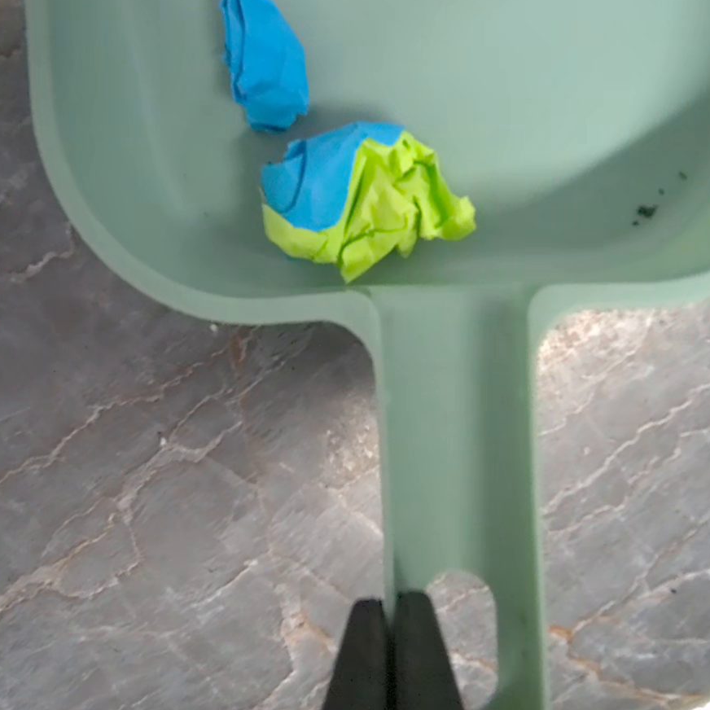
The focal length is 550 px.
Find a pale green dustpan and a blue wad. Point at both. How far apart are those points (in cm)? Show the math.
Pale green dustpan: at (561, 50), depth ≈ 11.9 cm
Blue wad: at (264, 59), depth ≈ 11.2 cm
Gap in the image plane ≈ 6.3 cm
Depth gap = 11.9 − 11.2 = 0.7 cm
Total distance = √(gap in the image plane² + depth gap²) = √(6.3² + 0.7²) = 6.3 cm
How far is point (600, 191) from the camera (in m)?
0.123
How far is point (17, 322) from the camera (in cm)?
13.9
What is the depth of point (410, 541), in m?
0.096
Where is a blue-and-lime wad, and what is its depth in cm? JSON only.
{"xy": [365, 201], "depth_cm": 10.9}
